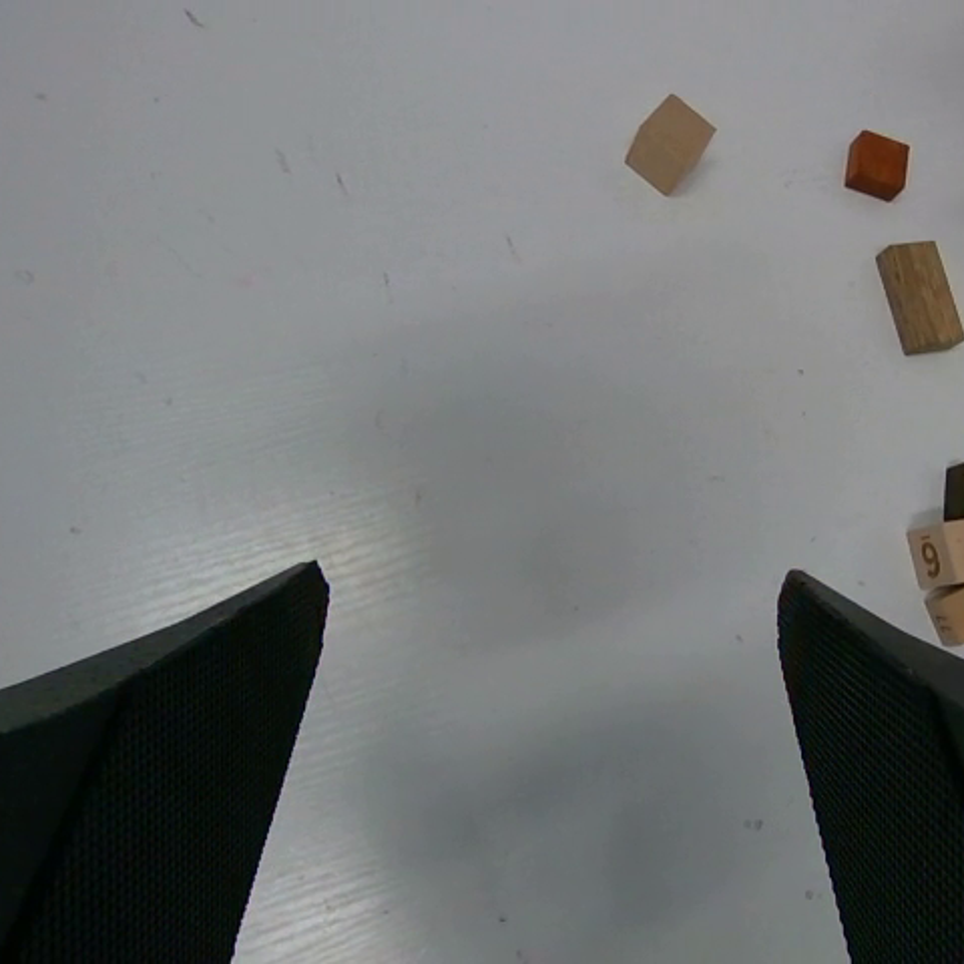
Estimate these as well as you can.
Which side of the orange-brown block located at (x=876, y=159), left or right in the camera view, faces away from the tan cube located at (x=671, y=139)? Return JSON.
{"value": "right"}

After a vertical flip (top swapped with bottom), which half of the image would the orange-brown block located at (x=876, y=159) be in, right or left? Return JSON.
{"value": "right"}

